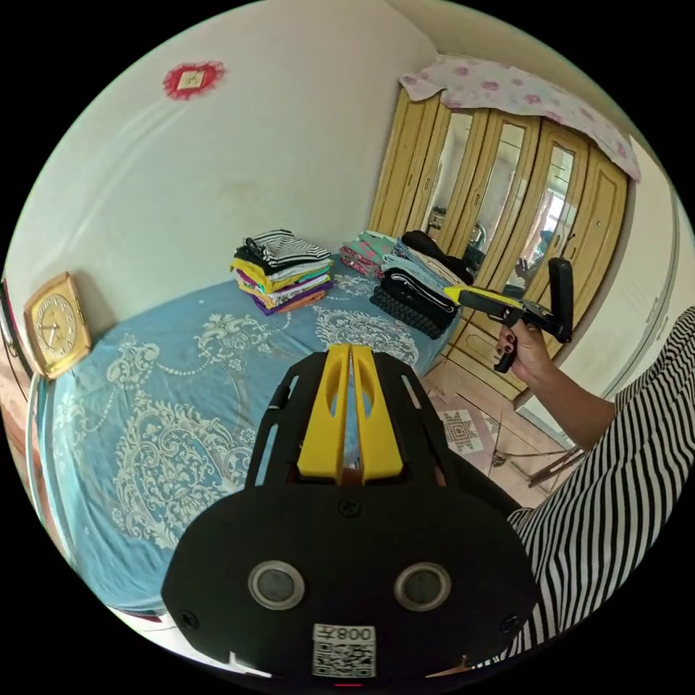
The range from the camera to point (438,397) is 1.80 m.
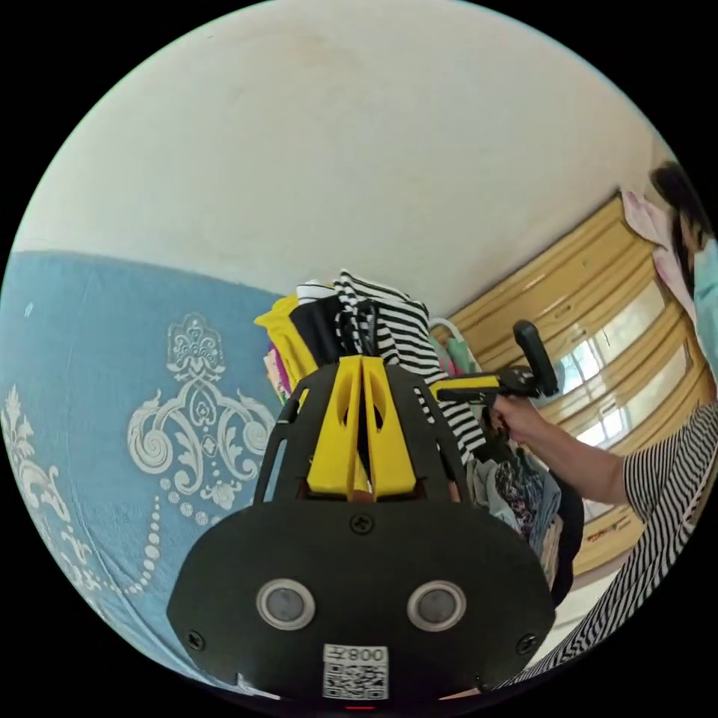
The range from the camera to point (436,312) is 1.06 m.
